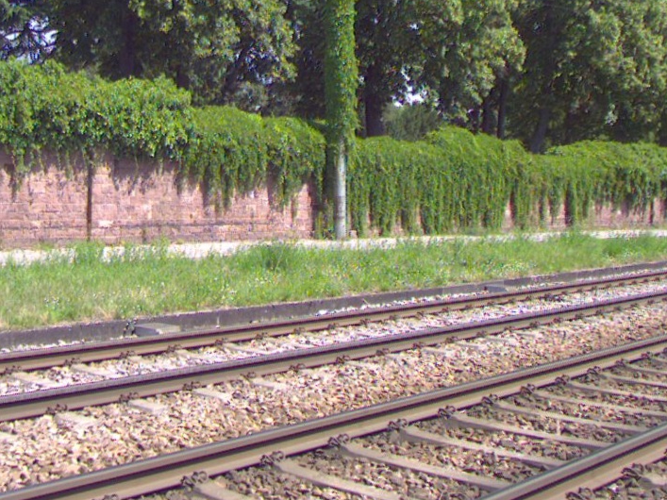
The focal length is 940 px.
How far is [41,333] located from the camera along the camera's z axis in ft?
28.7

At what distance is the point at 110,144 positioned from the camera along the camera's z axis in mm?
19131

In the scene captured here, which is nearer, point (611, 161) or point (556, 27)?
point (611, 161)

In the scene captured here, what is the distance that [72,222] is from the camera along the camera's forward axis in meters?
18.7

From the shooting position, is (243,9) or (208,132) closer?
(208,132)

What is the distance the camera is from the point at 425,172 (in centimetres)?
2856

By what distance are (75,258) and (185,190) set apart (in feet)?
27.5

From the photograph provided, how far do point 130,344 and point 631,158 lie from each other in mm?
33685

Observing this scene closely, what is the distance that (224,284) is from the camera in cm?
1137

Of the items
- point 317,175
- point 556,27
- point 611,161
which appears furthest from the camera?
point 556,27

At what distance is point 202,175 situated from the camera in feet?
70.5

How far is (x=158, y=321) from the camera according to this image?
9.79 m

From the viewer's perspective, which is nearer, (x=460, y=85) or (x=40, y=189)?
(x=40, y=189)

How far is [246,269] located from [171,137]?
25.1 feet

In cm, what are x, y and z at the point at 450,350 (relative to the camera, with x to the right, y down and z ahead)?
(106, 91, 947)

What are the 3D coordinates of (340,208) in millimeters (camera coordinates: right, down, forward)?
(108, -1021, 24754)

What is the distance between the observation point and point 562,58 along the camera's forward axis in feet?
144

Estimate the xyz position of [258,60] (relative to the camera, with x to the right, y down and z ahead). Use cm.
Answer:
(-278, -669, 3440)

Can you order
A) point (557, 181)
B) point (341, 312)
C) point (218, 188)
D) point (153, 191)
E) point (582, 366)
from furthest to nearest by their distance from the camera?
1. point (557, 181)
2. point (218, 188)
3. point (153, 191)
4. point (341, 312)
5. point (582, 366)

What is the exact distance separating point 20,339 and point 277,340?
270 cm

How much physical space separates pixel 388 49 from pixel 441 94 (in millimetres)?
3983

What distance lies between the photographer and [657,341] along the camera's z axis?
10.6 meters

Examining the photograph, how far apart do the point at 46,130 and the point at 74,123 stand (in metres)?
0.69
